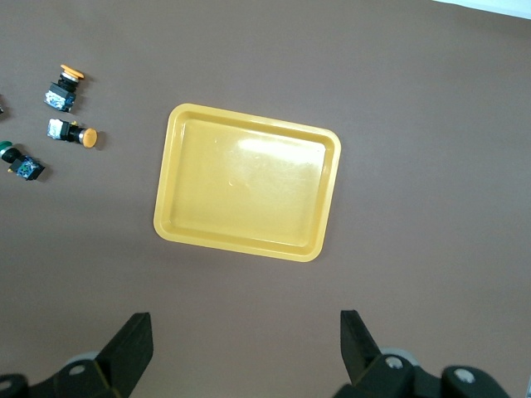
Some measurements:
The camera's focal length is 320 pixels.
Q1. Work out how far the yellow buttons near [64, 87] is from the camera's viewpoint. Roughly is fine.
A1. 59 centimeters

Q2. Looking at the picture, what's the actual width of the yellow tray near [248, 182]? Roughly is fine.
A2. 33 centimeters

Q3. Find the real distance, not the image one, between the yellow tray near [248, 182] and the yellow buttons near [64, 87]. Roughly is fine.
A3. 38 centimeters

